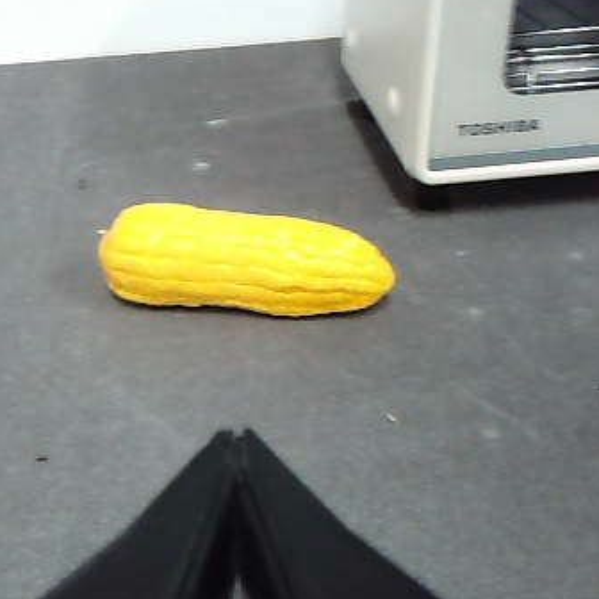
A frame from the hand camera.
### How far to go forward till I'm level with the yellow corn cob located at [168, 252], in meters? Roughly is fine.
About 0.24 m.

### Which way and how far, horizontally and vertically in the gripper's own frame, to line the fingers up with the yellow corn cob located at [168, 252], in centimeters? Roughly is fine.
3 cm to the left, 4 cm down.

